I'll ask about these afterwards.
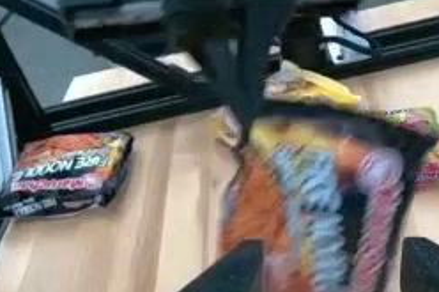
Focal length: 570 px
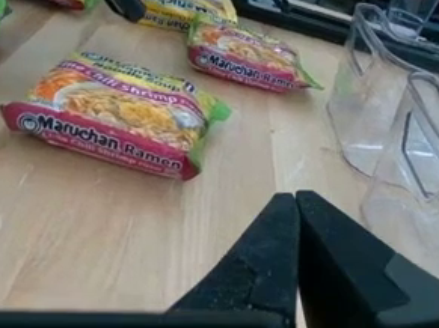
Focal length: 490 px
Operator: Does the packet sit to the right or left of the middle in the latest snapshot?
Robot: Left
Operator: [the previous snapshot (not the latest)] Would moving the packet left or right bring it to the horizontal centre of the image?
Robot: Right
